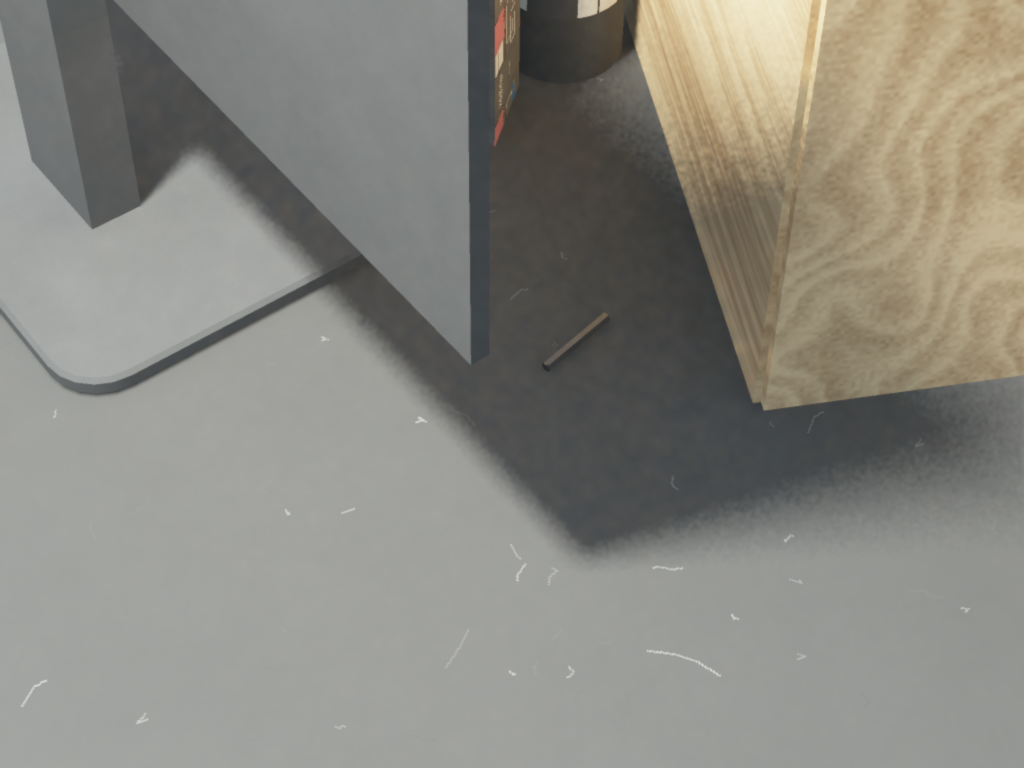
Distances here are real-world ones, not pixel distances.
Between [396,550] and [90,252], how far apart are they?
0.208 m

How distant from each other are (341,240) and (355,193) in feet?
0.636

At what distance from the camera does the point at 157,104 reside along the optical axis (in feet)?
3.299

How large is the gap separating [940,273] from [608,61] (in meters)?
0.247

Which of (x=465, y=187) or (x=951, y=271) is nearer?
(x=465, y=187)

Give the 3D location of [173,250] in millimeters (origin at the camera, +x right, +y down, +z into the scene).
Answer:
(-149, -59, 944)

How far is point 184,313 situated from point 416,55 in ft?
0.943

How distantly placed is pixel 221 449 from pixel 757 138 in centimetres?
25.3

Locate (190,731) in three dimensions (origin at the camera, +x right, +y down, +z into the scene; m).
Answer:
(-0.120, 0.129, 0.798)

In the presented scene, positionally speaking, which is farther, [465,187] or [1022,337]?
[1022,337]

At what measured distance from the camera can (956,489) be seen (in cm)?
87.4

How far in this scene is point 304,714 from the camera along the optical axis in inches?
31.62

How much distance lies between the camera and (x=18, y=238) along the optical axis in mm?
948

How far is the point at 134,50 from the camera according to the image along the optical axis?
1.030 metres

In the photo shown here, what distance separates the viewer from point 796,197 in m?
0.805

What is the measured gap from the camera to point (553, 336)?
3.040 ft

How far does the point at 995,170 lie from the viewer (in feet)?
2.669

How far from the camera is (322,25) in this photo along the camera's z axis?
0.712 m

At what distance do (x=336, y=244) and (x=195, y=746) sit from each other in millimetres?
252

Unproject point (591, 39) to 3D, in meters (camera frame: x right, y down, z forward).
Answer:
(0.038, -0.163, 1.015)
